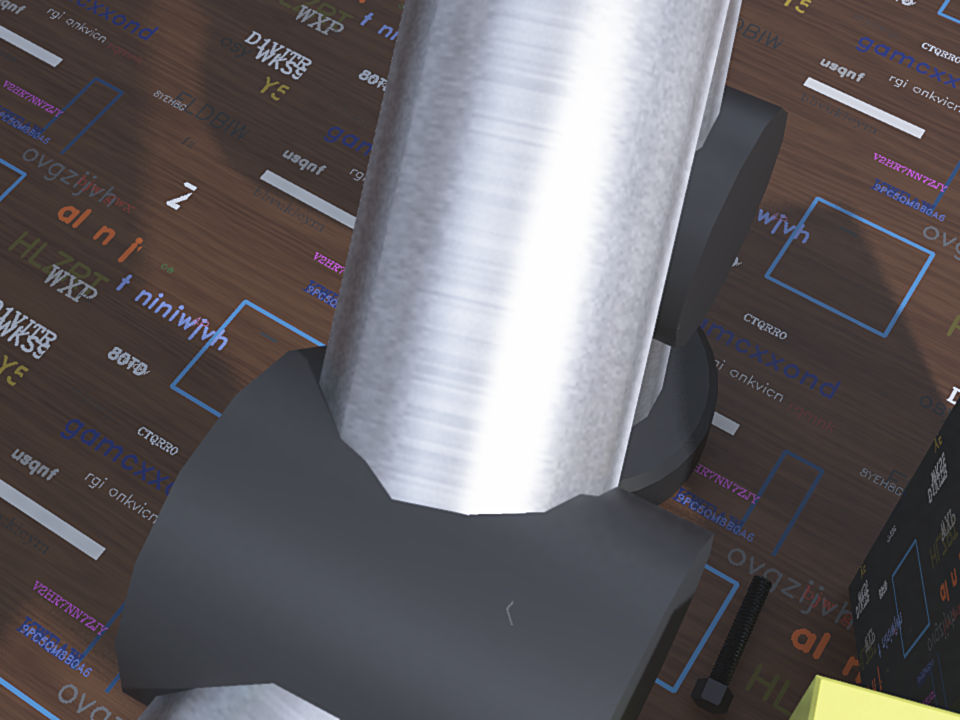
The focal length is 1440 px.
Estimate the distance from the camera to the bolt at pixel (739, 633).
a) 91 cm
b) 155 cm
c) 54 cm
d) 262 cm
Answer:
c
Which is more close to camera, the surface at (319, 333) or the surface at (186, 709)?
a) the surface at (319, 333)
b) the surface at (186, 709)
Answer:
b
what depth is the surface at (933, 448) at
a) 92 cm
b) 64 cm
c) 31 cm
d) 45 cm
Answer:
d
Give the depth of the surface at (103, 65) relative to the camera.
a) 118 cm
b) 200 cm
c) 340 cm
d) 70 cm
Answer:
d
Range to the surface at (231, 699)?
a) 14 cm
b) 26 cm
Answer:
b
